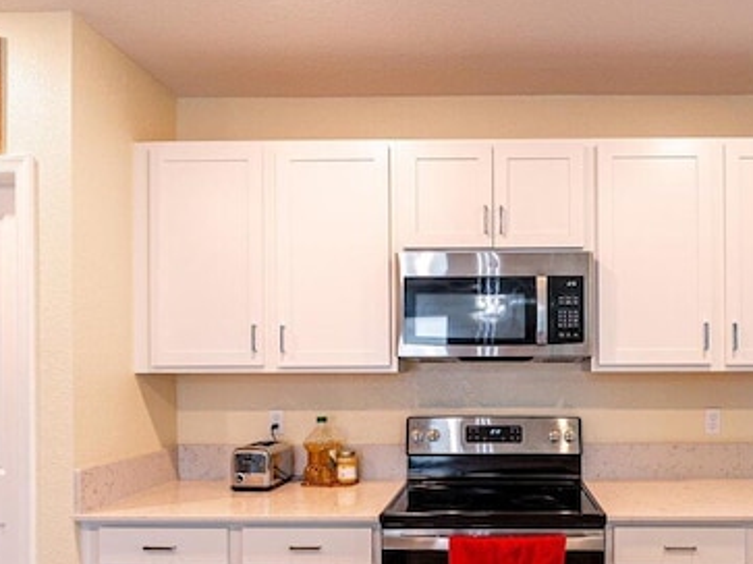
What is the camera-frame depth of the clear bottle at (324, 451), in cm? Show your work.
Edges: (323, 415), (321, 486)
Actual size across the view ≈ 29.8 cm
Apparent size = √((323 - 321)² + (486 - 415)²) = 71 px
Focal length ≈ 730 px
Depth = focal length × actual size / apparent size = 730 × 29.8 / 71 = 306.4 cm
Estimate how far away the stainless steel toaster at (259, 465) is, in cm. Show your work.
Edges: (230, 465), (295, 465)
Actual size across the view ≈ 25.3 cm
Apparent size = 295 - 230 = 65 px
Depth = focal length × actual size / apparent size = 730 × 25.3 / 65 = 284.1 cm
